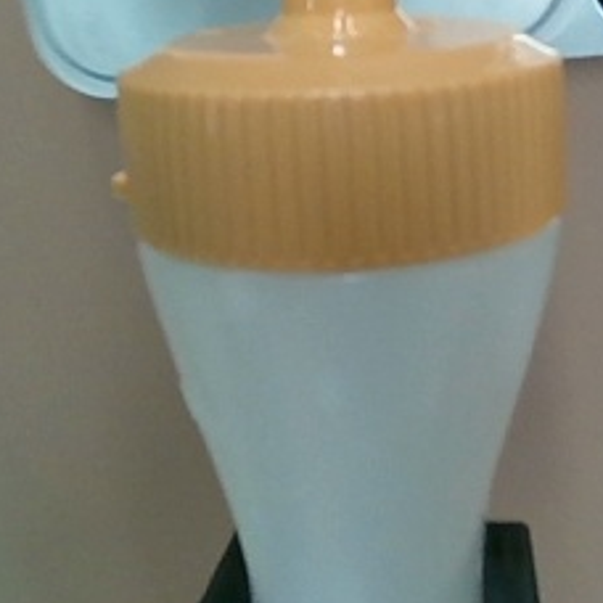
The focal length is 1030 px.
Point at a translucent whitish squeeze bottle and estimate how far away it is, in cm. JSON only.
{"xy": [347, 175], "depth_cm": 10.1}
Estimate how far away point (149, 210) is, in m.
0.11
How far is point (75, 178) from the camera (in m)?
0.32
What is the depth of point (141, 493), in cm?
35.8
